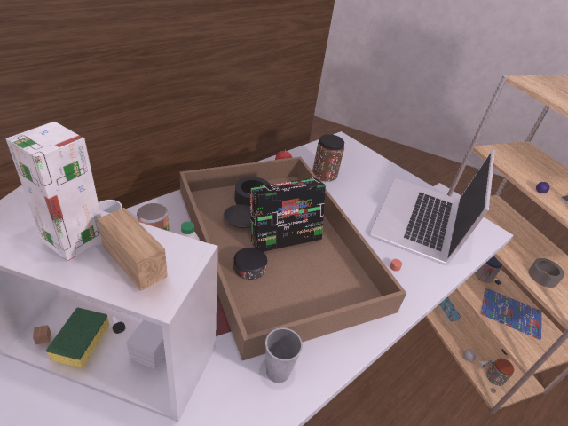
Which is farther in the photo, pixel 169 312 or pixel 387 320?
pixel 387 320

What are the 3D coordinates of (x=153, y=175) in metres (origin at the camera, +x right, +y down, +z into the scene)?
(-0.444, -0.128, 1.402)

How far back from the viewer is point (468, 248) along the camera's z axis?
1230 mm

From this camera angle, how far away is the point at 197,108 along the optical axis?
1372mm

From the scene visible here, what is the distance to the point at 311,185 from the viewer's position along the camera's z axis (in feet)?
3.540

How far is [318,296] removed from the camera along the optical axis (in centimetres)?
101.8

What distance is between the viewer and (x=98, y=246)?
657mm

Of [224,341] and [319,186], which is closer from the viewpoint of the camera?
[224,341]

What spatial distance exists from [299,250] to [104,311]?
1.659 ft

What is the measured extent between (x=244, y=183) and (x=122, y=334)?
57.5 centimetres

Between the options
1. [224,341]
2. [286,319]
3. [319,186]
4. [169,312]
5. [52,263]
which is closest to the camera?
[169,312]

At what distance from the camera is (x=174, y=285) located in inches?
24.26

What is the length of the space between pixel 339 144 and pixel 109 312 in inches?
32.92

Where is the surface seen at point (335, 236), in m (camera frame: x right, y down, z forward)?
(0.150, 0.068, 1.197)

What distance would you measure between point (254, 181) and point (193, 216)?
0.242m

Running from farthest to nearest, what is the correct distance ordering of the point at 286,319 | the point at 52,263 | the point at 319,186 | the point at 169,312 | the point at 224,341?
the point at 319,186, the point at 286,319, the point at 224,341, the point at 52,263, the point at 169,312

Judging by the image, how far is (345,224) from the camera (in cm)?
115.6

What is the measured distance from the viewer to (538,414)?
5.985 feet

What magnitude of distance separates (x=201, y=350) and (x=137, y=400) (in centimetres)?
14.9

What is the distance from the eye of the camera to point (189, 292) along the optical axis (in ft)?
2.008

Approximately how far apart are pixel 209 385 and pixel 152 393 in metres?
0.109

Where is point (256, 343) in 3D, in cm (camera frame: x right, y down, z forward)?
(-5.7, 26.5, 84.2)

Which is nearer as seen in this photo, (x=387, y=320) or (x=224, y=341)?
(x=224, y=341)
